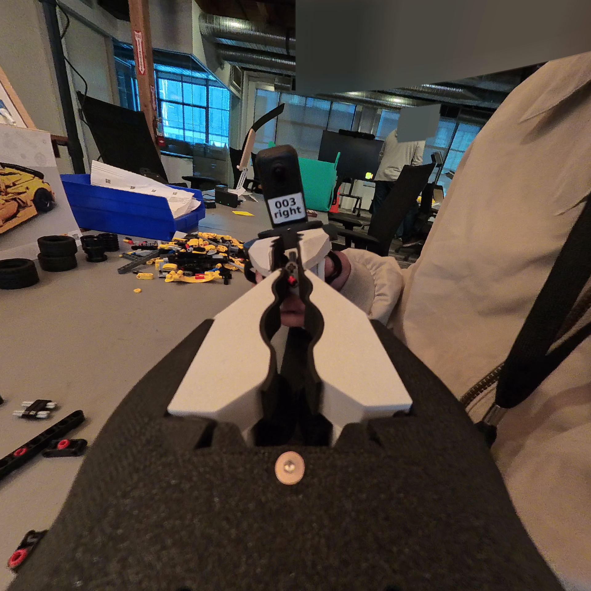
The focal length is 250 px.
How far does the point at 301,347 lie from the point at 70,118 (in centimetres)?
87.9

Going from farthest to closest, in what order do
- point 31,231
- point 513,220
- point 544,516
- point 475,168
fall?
1. point 31,231
2. point 475,168
3. point 513,220
4. point 544,516

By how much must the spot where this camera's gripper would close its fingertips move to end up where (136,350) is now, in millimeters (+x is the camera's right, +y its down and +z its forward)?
(-171, 73, 113)

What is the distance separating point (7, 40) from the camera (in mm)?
2999

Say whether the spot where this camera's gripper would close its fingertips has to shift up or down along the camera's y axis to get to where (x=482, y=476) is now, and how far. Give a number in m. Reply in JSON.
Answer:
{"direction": "down", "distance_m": 0.053}

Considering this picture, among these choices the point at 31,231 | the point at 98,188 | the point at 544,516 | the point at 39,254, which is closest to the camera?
the point at 544,516

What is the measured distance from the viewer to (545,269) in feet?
0.542

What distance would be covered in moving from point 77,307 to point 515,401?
1.472ft

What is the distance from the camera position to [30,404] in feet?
0.628

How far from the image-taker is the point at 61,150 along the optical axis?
3239 millimetres

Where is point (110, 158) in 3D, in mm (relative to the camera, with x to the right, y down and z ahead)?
(-889, -658, 1195)

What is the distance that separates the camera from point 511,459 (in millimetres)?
144

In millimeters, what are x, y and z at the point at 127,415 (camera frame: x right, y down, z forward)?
(-42, 30, 63)

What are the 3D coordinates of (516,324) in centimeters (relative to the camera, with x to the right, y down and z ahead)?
(15.9, 2.1, 17.8)

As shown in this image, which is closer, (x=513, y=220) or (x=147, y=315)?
(x=513, y=220)

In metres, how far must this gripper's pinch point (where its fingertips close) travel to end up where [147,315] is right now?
0.262

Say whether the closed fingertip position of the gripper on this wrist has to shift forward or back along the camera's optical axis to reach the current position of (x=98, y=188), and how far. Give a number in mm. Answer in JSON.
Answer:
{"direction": "forward", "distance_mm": 372}

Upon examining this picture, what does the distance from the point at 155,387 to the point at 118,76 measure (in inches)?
271.05

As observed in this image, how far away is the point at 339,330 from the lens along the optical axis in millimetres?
91

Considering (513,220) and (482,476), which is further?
(513,220)

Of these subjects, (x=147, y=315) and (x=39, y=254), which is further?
(x=39, y=254)

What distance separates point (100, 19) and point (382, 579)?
6745 mm

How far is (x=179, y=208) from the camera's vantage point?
2.061 feet

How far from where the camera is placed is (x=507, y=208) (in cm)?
19.1

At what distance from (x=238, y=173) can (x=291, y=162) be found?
2813 millimetres

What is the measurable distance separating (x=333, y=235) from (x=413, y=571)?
8.33 inches

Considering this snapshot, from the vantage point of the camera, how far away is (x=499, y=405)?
158 millimetres
